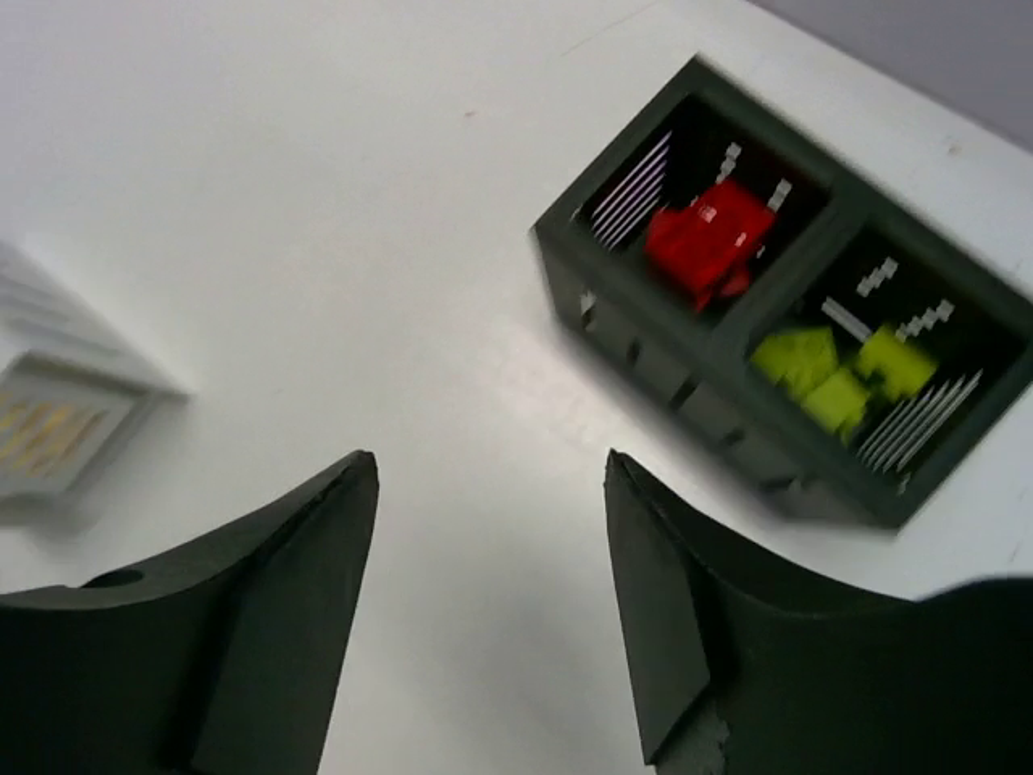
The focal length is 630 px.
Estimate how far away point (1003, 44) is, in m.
0.333
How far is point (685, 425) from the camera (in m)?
0.353
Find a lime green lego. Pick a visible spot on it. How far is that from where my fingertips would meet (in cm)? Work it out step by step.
Where the fingertips would meet: pixel (490, 467), depth ≈ 14.9 cm
Lime green lego: pixel (901, 364), depth ≈ 29.1 cm
Forward = object depth − fingertip depth = 29.1 − 14.9 = 14.2 cm
Right of the fingertips ≈ 18.5 cm
Down from the fingertips ≈ -3.2 cm
Distance = √(forward² + right² + down²) = √(14.2² + 18.5² + (-3.2)²) = 23.5 cm
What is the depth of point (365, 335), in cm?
40.9
